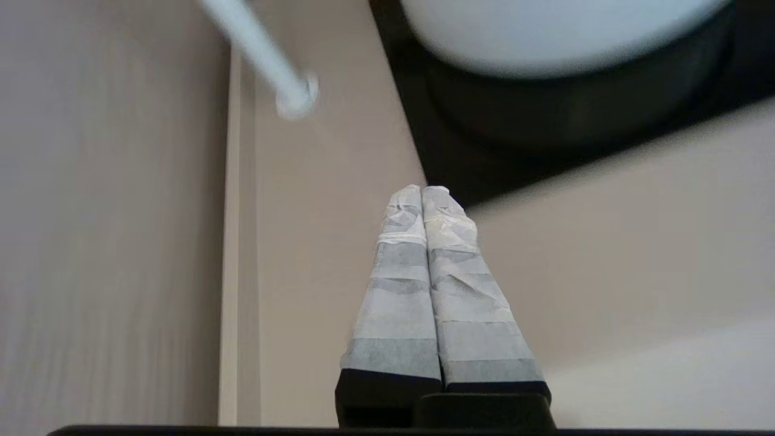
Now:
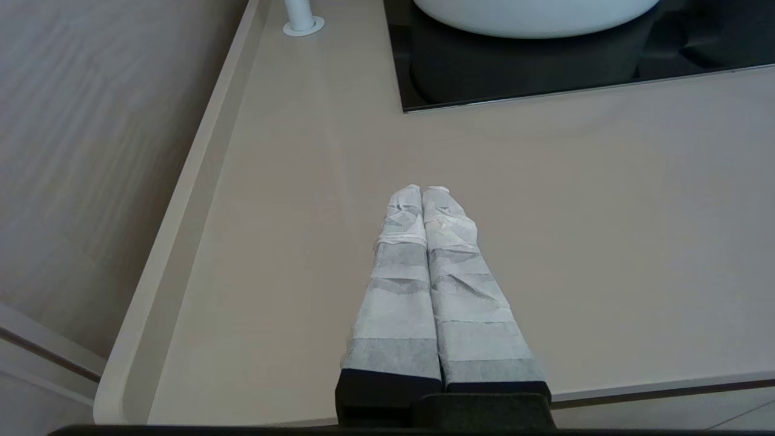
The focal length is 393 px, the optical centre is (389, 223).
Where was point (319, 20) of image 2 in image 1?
[313, 85]
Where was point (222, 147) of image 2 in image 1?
[251, 308]
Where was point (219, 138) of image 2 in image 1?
[246, 301]
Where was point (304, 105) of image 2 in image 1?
[323, 223]
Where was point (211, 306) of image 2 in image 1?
out of view
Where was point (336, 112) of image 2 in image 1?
[361, 231]
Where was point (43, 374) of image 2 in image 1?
out of view
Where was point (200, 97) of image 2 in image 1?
[212, 232]
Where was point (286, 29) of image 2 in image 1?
[279, 106]
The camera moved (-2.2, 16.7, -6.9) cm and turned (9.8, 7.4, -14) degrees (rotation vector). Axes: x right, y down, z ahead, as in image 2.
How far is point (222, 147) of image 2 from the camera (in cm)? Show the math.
Same point in image 1: (251, 308)
Lens distortion: small
With the camera's turn undone = (251, 308) rotated by (-9.8, -7.4, 14) degrees = (155, 341)
Shift in y = 341 - 147 = 194 px
Pixels from centre = 341 - 223 = 118 px
Depth = (focal length * move down - pixels from centre * move ahead) / shift = (393 * 16.7 - 118 * (-6.9)) / 194 = (6563.1 - (-814.2)) / 194 = 7377.3 / 194 = 38.0 cm
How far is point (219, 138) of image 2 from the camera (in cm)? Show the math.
Same point in image 1: (246, 301)
Lens distortion: small
With the camera's turn undone = (246, 301) rotated by (-9.8, -7.4, 14) degrees = (152, 332)
Shift in y = 332 - 138 = 194 px
Pixels from centre = 332 - 223 = 109 px
Depth = (focal length * move down - pixels from centre * move ahead) / shift = (393 * 16.7 - 109 * (-6.9)) / 194 = (6563.1 - (-752.1)) / 194 = 7315.2 / 194 = 37.7 cm
